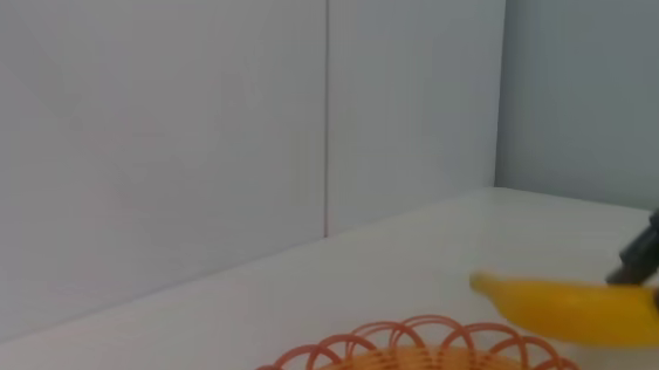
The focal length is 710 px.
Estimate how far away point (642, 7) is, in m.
0.833
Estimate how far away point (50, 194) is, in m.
0.476
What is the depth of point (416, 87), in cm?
78.6
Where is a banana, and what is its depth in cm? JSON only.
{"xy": [587, 315], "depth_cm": 38.6}
